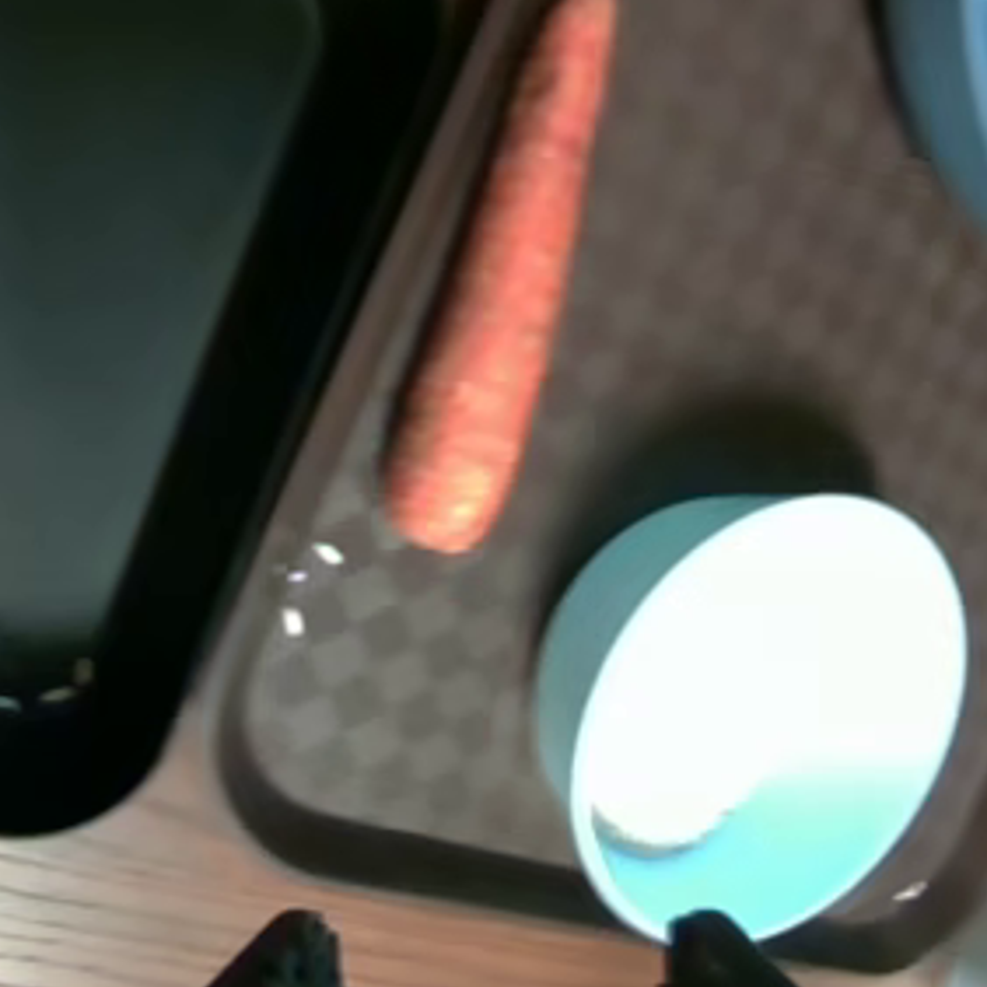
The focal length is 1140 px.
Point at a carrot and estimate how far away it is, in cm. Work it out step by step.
Location: (470, 404)
Endpoints: (467, 237), (570, 271)
Span in pixels = sqrt((570 - 467)**2 + (271 - 237)**2) = 108 px
Physical span ~ 2.3 cm
Distance = focal length * physical span / span in pixels = 1140 * 2.3 / 108 = 24.3 cm
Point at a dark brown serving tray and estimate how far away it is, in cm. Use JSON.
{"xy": [813, 348], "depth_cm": 31.2}
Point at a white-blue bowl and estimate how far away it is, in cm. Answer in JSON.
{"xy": [750, 656], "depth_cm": 31.8}
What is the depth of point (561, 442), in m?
0.28
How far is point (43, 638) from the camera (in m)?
0.24
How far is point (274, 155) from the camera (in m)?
0.23
